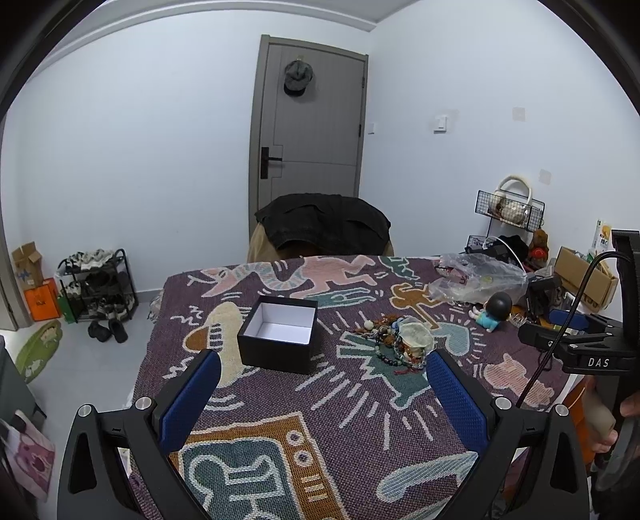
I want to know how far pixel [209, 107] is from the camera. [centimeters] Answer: ~126.5 centimeters.
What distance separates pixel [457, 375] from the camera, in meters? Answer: ~0.085 meters.
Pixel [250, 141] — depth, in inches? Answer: ~58.7 inches.
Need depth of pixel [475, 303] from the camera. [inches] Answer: ~20.7 inches.
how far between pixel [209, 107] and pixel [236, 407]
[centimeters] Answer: ~180.5 centimeters.
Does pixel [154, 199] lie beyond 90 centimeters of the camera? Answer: Yes.
